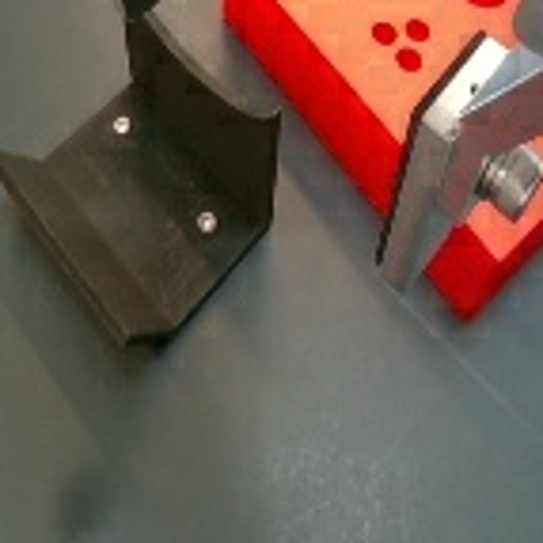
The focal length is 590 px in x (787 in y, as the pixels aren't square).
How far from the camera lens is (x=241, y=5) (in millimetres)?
385

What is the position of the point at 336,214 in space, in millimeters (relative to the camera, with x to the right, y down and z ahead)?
(38, -26, 352)

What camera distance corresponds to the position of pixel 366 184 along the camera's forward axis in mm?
351

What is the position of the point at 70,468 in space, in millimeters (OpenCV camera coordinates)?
(-97, 71, 285)

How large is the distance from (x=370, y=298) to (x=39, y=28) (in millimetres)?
265

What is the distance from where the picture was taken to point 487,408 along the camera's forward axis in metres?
0.311

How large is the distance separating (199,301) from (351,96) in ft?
0.392

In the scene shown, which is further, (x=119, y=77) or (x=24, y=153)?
(x=119, y=77)

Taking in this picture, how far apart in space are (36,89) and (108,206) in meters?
0.095

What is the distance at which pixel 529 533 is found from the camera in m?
0.289

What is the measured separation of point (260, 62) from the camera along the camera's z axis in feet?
1.297

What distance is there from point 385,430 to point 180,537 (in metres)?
0.107

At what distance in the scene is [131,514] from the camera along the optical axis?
0.916ft

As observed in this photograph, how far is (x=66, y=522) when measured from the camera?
10.84 inches

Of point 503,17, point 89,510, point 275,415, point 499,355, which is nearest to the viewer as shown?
point 89,510

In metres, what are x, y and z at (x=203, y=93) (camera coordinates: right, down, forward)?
(-0.037, -0.073, 0.315)

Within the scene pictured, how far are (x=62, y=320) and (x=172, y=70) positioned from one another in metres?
0.120

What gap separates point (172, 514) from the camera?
28.1cm

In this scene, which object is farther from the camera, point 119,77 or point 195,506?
point 119,77

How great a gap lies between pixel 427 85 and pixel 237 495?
0.192 meters

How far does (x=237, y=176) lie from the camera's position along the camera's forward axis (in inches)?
13.05

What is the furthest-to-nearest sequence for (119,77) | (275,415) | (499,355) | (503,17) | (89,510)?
(119,77)
(503,17)
(499,355)
(275,415)
(89,510)

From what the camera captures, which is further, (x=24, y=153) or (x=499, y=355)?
(x=24, y=153)
